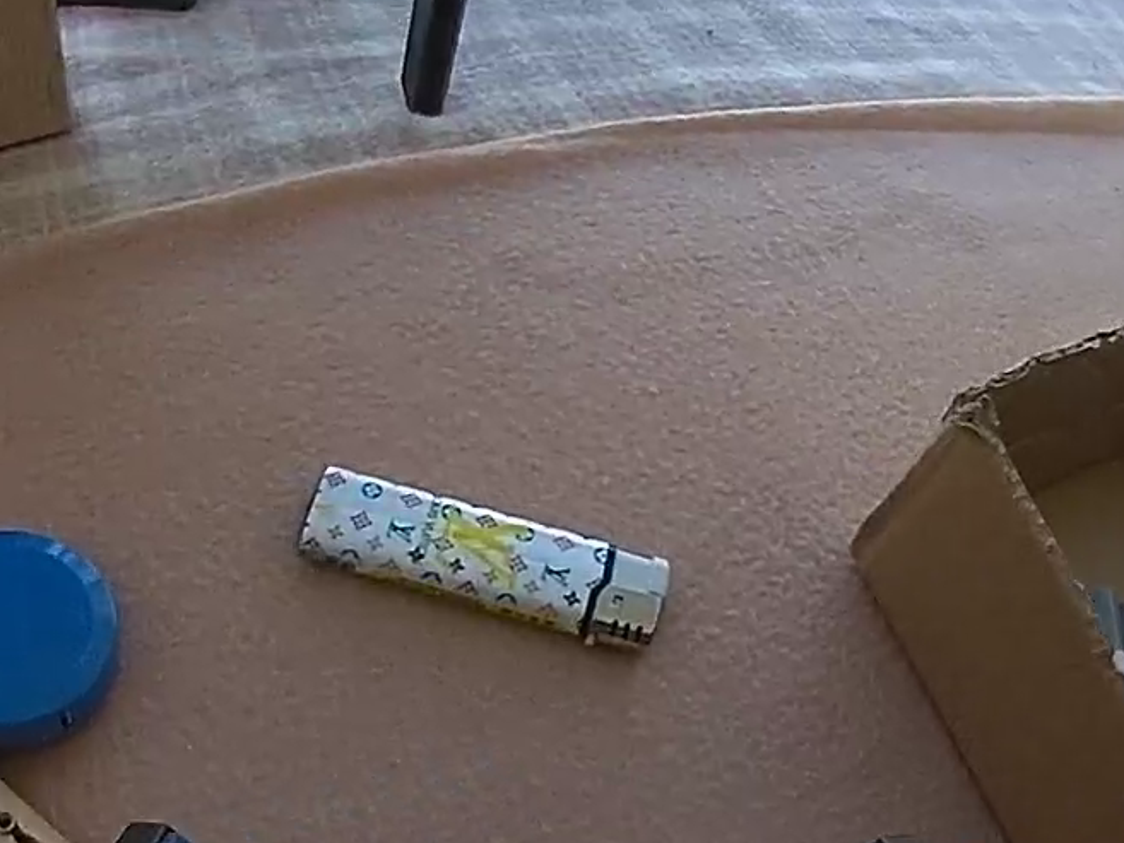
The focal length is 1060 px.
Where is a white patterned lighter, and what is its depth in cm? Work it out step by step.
Pixel: (488, 580)
Endpoints: (307, 508), (662, 611)
Size in the image = √((662 − 307)² + (611 − 508)²) = 370 px
Actual size ≈ 8.2 cm
Distance = focal length × actual size / size in the image = 1060 × 8.2 / 370 = 23.5 cm
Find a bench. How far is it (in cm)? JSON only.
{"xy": [608, 281], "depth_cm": 29.0}
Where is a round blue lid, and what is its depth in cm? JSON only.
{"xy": [4, 643], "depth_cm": 19.9}
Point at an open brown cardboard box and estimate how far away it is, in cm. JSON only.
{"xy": [993, 571], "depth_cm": 20.6}
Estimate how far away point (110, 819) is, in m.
0.200
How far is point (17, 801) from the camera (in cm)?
18.9
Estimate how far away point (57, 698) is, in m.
0.197
